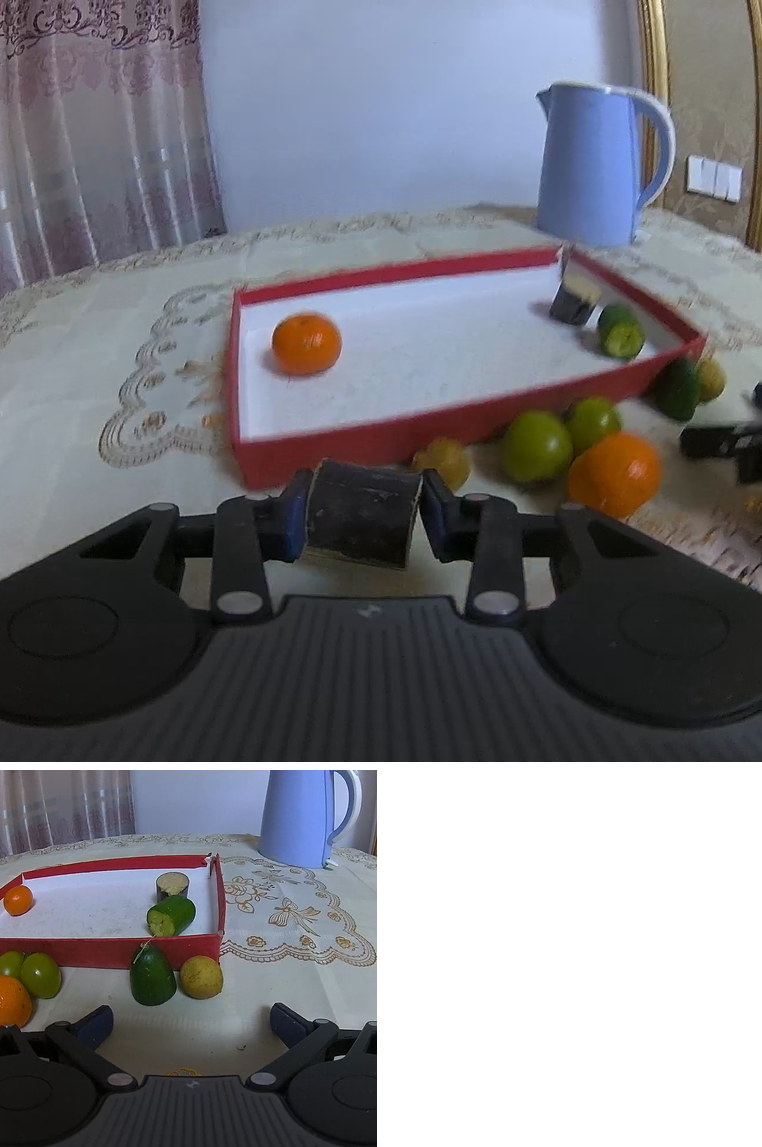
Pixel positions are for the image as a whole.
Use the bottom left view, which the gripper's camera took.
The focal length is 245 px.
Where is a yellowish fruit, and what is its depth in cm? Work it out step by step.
Position in the image: (201, 977)
Opposite edges: (179, 977), (223, 977)
Size in the image = 223 − 179 = 44 px
Physical size ≈ 2.9 cm
Depth = focal length × physical size ÷ size in the image = 245 × 2.9 ÷ 44 = 16.1 cm
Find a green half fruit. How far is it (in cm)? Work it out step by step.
Position in the image: (153, 980)
Opposite edges: (144, 942), (157, 1005)
Size in the image = √((157 − 144)² + (1005 − 942)²) = 64 px
Physical size ≈ 4.2 cm
Depth = focal length × physical size ÷ size in the image = 245 × 4.2 ÷ 64 = 16.1 cm
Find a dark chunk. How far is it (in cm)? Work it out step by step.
Position in the image: (172, 885)
Opposite edges: (156, 887), (189, 886)
Size in the image = √((189 − 156)² + (887 − 886)²) = 33 px
Physical size ≈ 3.3 cm
Depth = focal length × physical size ÷ size in the image = 245 × 3.3 ÷ 33 = 24.5 cm
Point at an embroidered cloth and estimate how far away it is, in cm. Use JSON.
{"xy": [308, 915], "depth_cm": 25.5}
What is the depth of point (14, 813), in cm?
69.3
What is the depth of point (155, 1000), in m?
0.158
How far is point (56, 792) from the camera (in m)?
0.793
